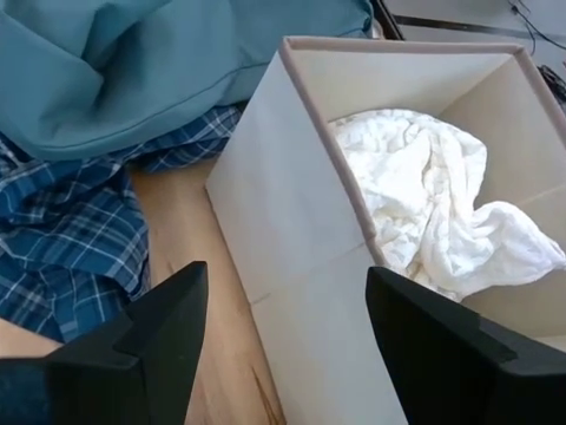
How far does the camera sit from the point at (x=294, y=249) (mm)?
Estimated at 284 mm.
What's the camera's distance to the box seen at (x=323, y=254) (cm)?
Estimated at 25.3 cm.
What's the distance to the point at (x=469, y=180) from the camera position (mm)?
I'd estimate 376 mm.
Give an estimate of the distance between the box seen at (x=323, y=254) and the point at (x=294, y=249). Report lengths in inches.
About 1.4 in, straight-line.
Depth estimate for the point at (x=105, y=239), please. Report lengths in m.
Approximately 0.288 m.
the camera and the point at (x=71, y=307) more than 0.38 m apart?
No.
